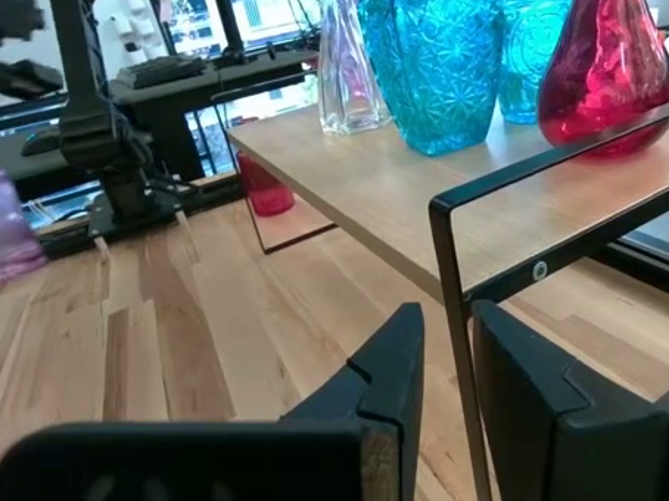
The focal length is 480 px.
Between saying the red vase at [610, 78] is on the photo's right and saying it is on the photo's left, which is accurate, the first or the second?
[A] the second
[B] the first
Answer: [B] the first
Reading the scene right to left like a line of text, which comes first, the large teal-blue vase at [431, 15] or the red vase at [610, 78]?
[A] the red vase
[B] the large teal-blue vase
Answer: [A] the red vase
